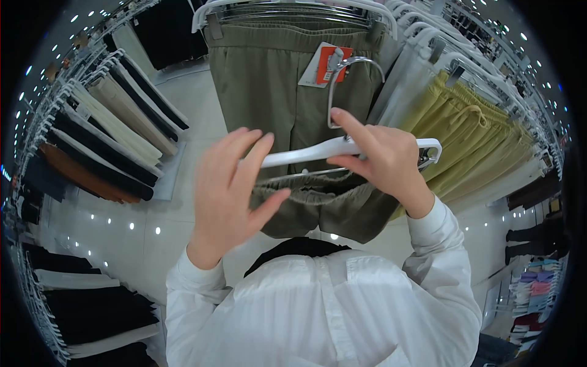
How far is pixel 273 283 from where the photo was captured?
0.737 ft

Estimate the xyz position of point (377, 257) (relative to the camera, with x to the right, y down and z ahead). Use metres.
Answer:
(0.133, 0.103, 0.253)

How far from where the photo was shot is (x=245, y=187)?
16.0cm

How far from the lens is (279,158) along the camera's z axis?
20.6 cm

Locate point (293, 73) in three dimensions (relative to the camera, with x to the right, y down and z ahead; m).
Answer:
(0.006, -0.231, 0.318)

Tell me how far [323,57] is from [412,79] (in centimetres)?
18.6

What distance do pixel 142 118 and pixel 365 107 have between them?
147.3 centimetres

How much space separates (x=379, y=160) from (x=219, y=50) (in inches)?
12.91

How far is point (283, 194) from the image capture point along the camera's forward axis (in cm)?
19.5

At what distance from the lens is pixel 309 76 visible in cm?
31.8

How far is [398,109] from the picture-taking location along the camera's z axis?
34.6 centimetres

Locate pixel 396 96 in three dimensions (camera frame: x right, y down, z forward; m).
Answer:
(0.241, -0.216, 0.338)

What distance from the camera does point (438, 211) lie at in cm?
22.4

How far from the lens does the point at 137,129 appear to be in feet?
3.447

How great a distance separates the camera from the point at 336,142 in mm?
195
